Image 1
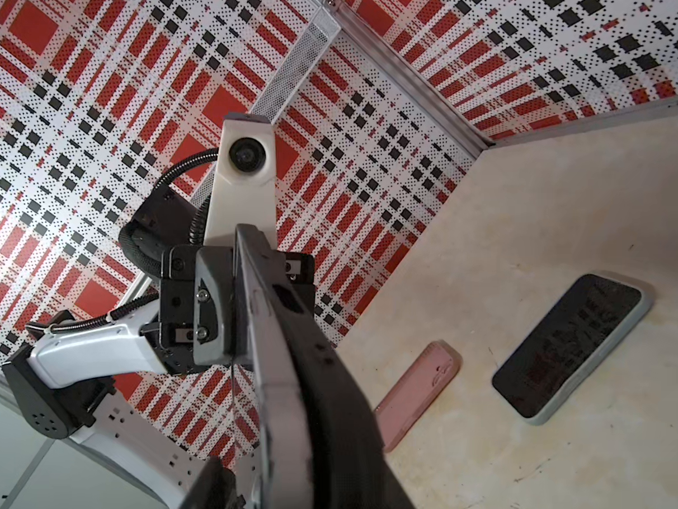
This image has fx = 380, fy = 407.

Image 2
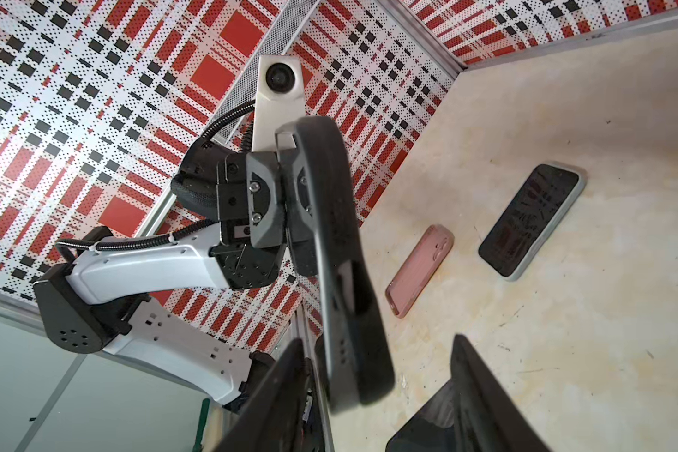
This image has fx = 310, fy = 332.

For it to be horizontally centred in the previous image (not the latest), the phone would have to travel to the left.
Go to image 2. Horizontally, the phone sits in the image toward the right.
